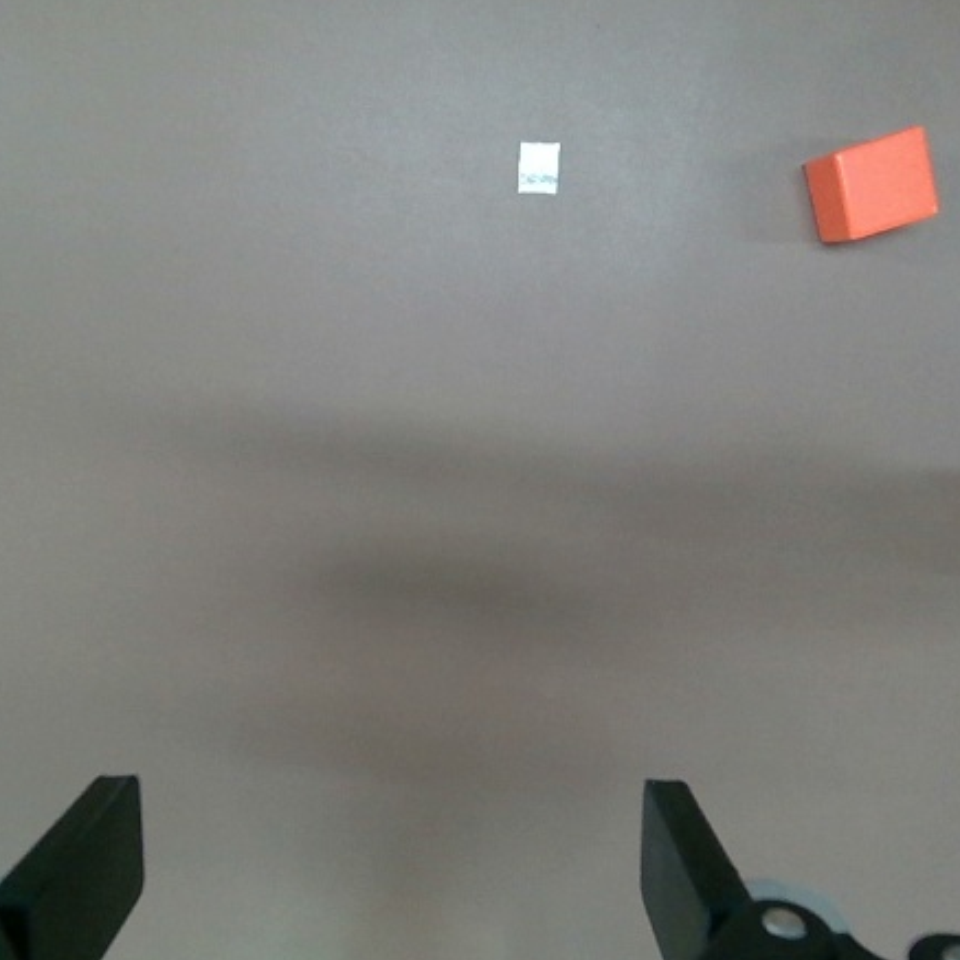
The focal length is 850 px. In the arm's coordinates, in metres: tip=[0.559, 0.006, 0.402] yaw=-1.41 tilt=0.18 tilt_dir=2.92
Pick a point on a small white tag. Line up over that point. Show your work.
Small white tag: pixel (537, 154)
Spot straight below the gripper: (474, 413)
Offset right in the image ≈ 0.041 m
Offset up in the image ≈ 0.160 m
Image right, in the arm's axes = (cos(yaw), sin(yaw)) = (cos(-1.41), sin(-1.41)) = (0.160, -0.987)
Image up, in the arm's axes = (-sin(yaw), cos(yaw)) = (0.987, 0.160)
Move = offset right × image right + offset up × image up = 0.041 × (0.160, -0.987) + 0.160 × (0.987, 0.160) = (0.164, -0.015) m
Target = tip + move = (0.559, 0.006) + (0.164, -0.015) = (0.723, -0.009) m
Length of the move = √(0.164² + (-0.015)²) = 0.165 m
Lined up already (within 0.02 m)? 0.165 ≥ 0.02, so no
